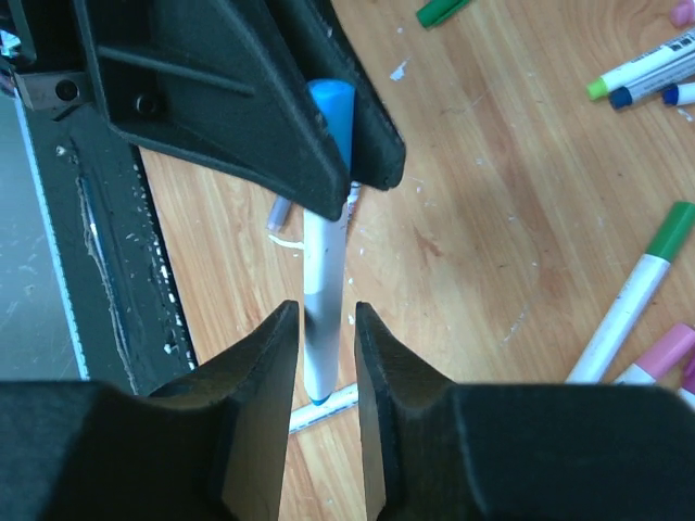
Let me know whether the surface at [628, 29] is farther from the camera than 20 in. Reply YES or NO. NO
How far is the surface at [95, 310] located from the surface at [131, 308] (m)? About 0.043 m.
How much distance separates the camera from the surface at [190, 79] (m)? 0.116 m or so.
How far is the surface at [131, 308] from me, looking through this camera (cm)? Looks like 36.4 cm.
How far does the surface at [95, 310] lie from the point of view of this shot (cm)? Its depth is about 37.8 cm.
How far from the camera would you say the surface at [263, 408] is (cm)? Around 8.5 cm.
